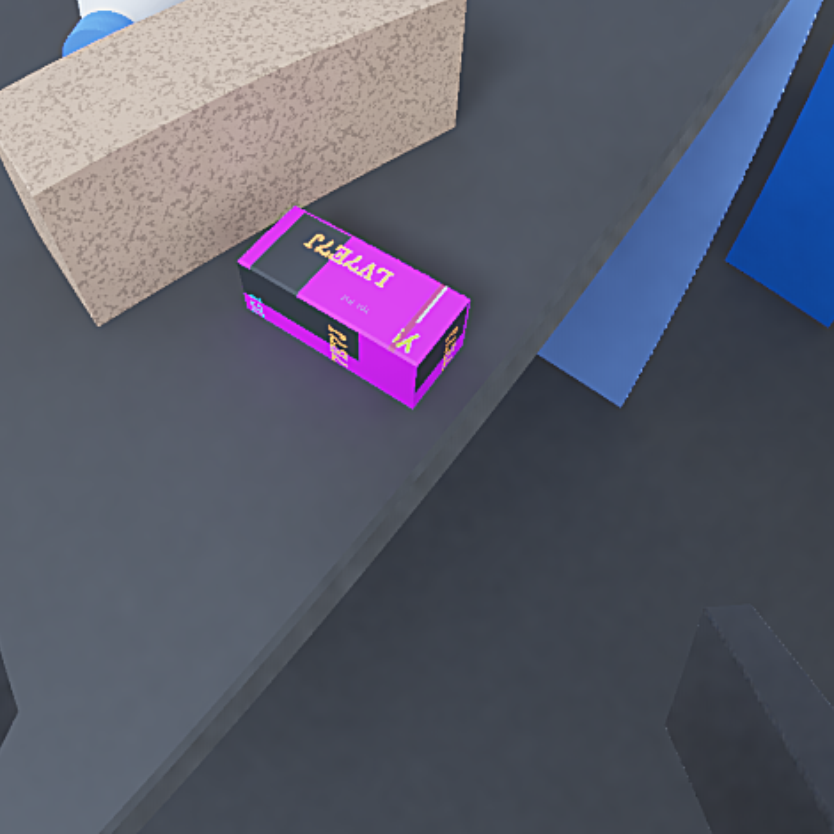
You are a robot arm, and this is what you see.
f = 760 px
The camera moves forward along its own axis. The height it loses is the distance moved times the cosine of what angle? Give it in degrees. 28
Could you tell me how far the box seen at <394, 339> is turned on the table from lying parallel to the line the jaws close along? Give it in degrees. 35
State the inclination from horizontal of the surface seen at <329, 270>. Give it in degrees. 0
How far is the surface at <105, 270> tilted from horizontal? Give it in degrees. 90
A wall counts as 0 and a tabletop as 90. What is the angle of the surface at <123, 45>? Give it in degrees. 90
